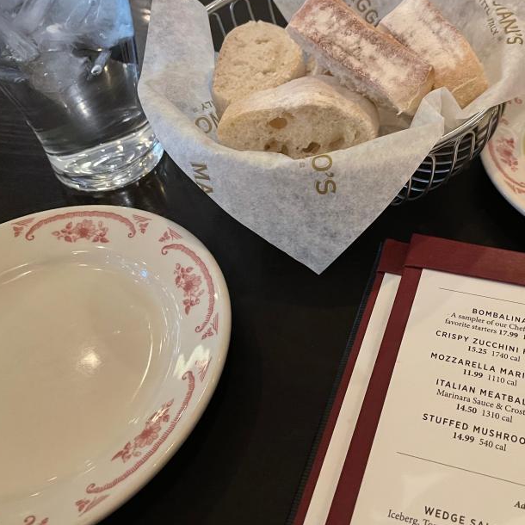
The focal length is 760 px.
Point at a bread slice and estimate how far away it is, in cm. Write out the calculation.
Position in the image: (299, 119)
Edge pixels: (219, 126), (375, 114)
Span in the image = √((375 − 219)² + (126 − 114)²) = 156 px
Actual span ≈ 8.8 cm
Depth = focal length × actual span / span in the image = 760 × 8.8 / 156 = 42.9 cm
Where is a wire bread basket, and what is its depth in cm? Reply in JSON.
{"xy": [438, 156], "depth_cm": 42.0}
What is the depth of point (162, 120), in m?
0.41
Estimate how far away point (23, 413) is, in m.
0.36
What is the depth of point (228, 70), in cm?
48.1
